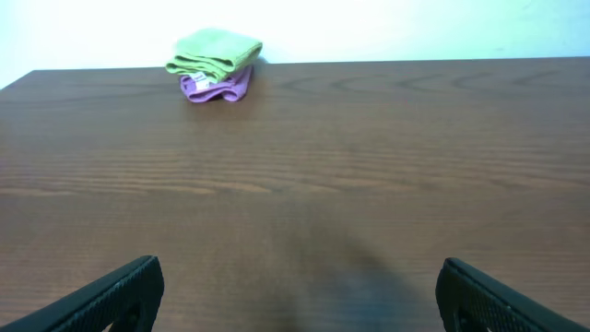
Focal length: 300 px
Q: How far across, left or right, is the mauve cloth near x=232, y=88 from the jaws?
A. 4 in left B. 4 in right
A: A
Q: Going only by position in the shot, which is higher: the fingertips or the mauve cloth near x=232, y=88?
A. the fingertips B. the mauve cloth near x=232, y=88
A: B
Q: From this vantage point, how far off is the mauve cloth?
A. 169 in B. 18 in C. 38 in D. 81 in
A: B
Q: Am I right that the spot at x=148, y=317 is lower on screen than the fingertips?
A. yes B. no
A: A
